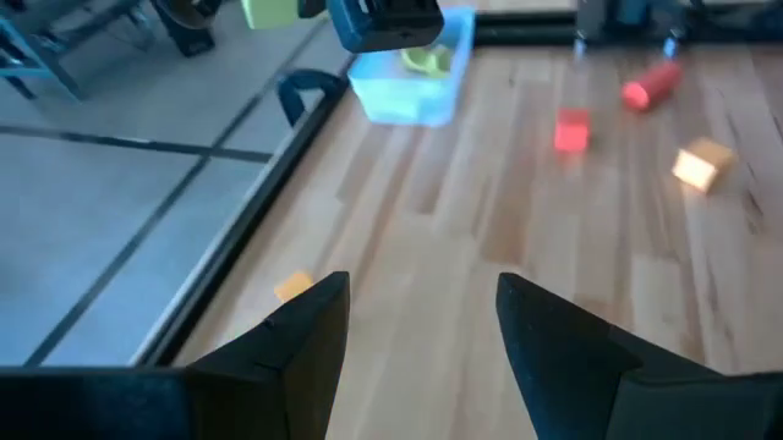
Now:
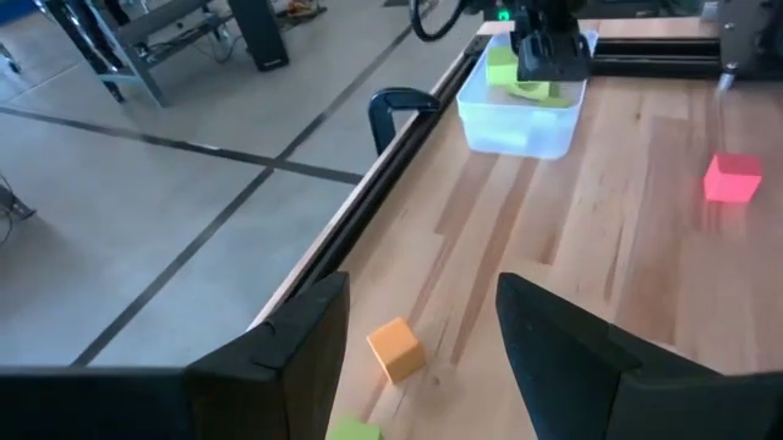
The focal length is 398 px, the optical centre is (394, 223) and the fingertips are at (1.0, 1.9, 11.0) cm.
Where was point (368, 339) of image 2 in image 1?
[276, 292]
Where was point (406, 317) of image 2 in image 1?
[309, 272]
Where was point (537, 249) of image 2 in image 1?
[422, 204]
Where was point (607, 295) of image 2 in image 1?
[474, 233]
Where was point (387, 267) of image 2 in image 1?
[294, 233]
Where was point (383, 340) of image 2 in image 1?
[286, 291]
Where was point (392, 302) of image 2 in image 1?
[297, 261]
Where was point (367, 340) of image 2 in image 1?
[275, 293]
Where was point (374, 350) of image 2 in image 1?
[280, 300]
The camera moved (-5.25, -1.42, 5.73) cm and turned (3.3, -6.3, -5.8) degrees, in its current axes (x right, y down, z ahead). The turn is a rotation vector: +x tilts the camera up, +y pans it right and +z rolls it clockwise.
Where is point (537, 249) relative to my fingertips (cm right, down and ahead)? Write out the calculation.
Match in image 1: (422, 204)
Lens distortion: small
Without the rotation = (422, 204) rotated by (-3.3, 6.3, 5.8) degrees = (467, 232)
Parallax in x = 467 - 537 = -70 px
Pixels from centre = 467 - 394 = 73 px
Depth = (focal length * move right - pixels from centre * move ahead) / parallax = (398 * (-5.25) - 73 * 5.73) / (-70) = (-2089.5 - 418.29) / (-70) = -2507.79 / (-70) = 35.8 cm
Right of the camera = (x - centre x) * depth / focal length = (537 - 394) * 35.8 / 398 = 12.9 cm
Down from the camera = (y - centre y) * depth / focal length = (249 - 223) * 35.8 / 398 = 2.3 cm
From the fingertips = (right, down, depth) - fingertips = (12.9, 2.3, 35.8) - (1.0, 1.9, 11.0) = (11.9, 0.4, 24.8) cm
Between the fingers? no
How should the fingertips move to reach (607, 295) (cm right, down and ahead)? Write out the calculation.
Match in image 1: (474, 233)
Lens distortion: small
Without the rotation = (474, 233) rotated by (-3.3, 6.3, 5.8) degrees = (518, 267)
Parallax in x = 518 - 607 = -89 px
Pixels from centre = 518 - 394 = 124 px
Depth = (focal length * move right - pixels from centre * move ahead) / parallax = (398 * (-5.25) - 124 * 5.73) / (-89) = (-2089.5 - 710.52) / (-89) = -2800.02 / (-89) = 31.5 cm
Right of the camera ≈ 17.1 cm
Down from the camera ≈ 5.7 cm
From the fingertips = (right, down, depth) - fingertips = (17.1, 5.7, 31.5) - (1.0, 1.9, 11.0) = (16.1, 3.8, 20.5) cm
Between the fingers? no
